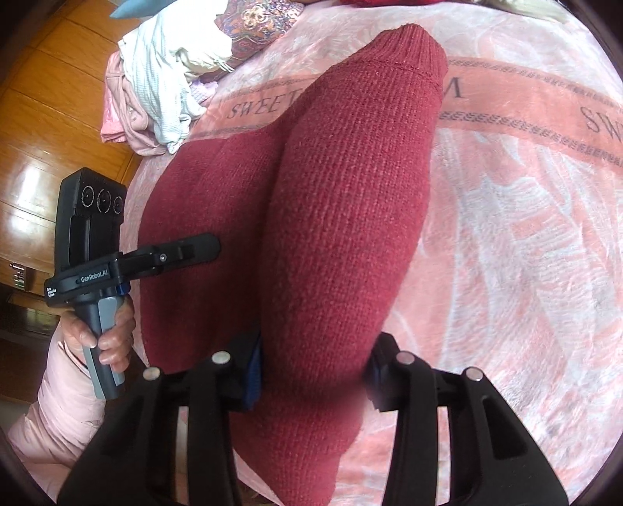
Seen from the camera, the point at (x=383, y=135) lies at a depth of 93mm.
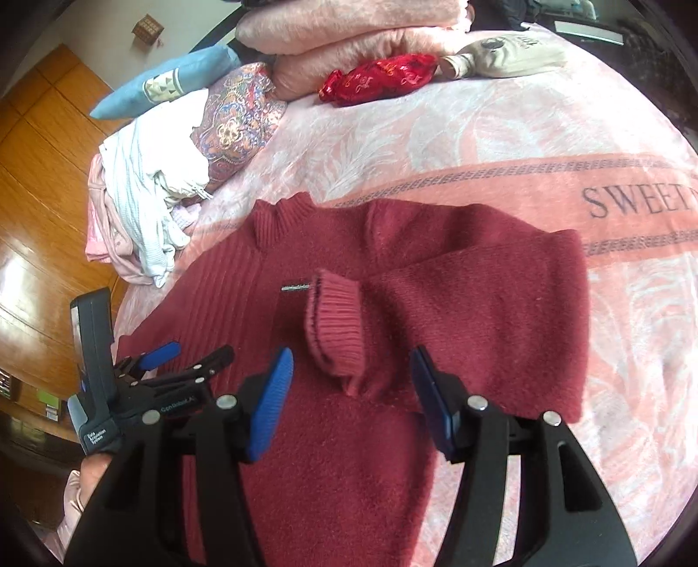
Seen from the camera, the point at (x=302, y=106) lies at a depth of 635mm.
